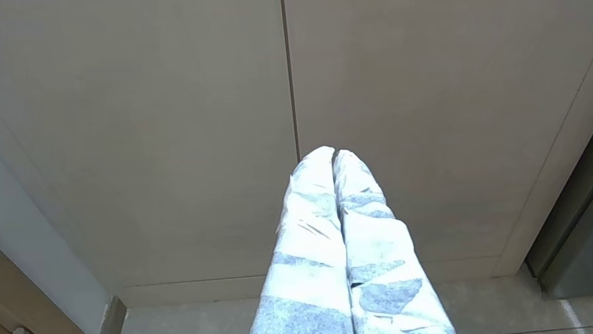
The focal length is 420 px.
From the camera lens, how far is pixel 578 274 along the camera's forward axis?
883mm

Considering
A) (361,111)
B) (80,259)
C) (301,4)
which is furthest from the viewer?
(80,259)

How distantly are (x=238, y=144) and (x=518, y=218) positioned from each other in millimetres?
601

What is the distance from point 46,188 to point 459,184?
2.368 ft

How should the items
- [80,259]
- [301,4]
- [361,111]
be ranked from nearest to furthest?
1. [301,4]
2. [361,111]
3. [80,259]

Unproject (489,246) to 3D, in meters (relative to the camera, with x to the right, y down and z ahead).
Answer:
(0.427, 0.176, 0.927)

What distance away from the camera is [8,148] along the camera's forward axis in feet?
2.06

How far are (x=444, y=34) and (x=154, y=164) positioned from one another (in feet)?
1.57

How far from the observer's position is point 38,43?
0.53m

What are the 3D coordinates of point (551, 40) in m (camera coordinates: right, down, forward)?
(0.354, -0.176, 0.593)

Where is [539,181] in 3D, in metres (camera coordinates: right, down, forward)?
(0.457, 0.028, 0.792)

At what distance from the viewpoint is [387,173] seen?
749 mm

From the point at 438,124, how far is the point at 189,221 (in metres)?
0.47

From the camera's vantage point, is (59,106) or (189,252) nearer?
(59,106)

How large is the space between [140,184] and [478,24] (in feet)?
1.87

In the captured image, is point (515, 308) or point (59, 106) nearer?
point (59, 106)

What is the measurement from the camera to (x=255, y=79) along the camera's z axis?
60.1 centimetres

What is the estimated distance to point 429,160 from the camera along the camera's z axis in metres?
0.73

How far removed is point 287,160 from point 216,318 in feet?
1.54

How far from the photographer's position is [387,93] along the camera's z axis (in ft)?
2.08

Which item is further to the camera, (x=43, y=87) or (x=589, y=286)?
(x=589, y=286)

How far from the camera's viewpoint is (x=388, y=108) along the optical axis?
65.3cm

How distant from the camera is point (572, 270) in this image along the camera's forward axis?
86.3 centimetres
